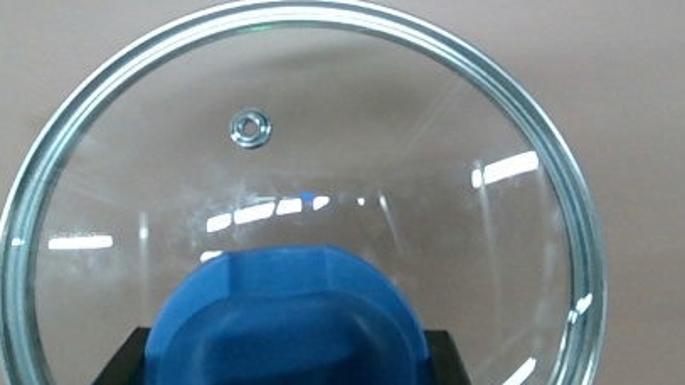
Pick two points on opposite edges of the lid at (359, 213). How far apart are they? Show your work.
Physical size ≈ 17.0 cm
Opposite edges: (13, 190), (599, 230)
Apparent size = √((599 − 13)² + (230 − 190)²) = 587 px
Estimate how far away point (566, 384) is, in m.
0.192
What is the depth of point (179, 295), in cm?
13.9
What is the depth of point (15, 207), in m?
0.185
